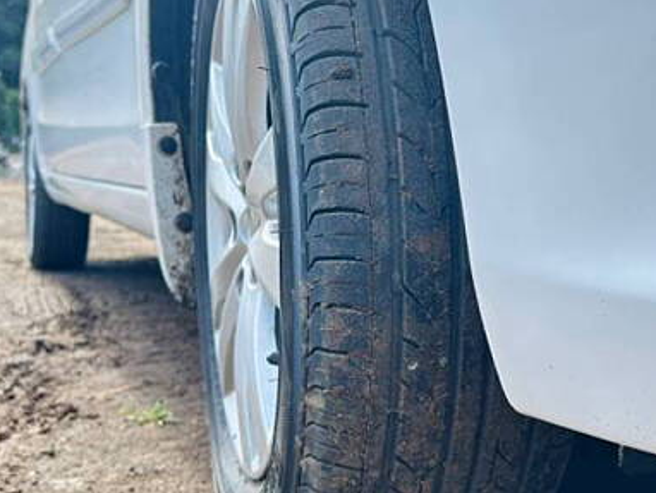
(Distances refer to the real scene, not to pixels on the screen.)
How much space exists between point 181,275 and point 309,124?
825 mm

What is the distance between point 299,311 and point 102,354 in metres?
1.81

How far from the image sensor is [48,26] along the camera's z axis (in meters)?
3.31

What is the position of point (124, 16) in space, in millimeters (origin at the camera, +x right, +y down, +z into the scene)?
(-425, -480, 2142)

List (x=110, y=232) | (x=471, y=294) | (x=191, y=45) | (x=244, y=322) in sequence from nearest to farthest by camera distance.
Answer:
(x=471, y=294) → (x=244, y=322) → (x=191, y=45) → (x=110, y=232)

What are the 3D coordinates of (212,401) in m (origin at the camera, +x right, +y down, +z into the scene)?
(-0.19, 0.25, 1.67)

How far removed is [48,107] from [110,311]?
712 mm

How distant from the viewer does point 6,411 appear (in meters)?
2.26

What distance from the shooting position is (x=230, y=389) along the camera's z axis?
5.34 ft

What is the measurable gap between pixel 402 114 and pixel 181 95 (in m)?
0.95

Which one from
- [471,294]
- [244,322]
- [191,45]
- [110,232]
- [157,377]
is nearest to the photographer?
[471,294]

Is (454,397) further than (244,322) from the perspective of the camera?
No

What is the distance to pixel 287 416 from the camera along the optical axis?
1.16 m

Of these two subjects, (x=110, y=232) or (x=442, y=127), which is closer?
(x=442, y=127)

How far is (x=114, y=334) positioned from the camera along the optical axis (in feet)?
10.1

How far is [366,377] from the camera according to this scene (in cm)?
105

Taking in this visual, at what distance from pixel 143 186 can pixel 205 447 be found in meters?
0.55

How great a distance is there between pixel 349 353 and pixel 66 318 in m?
2.40

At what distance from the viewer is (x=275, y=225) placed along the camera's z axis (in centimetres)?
136

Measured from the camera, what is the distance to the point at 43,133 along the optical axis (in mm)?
3649

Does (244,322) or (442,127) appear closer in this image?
(442,127)

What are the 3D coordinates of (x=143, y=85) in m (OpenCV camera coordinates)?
(-0.34, -0.30, 1.91)

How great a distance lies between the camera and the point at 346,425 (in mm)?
1066
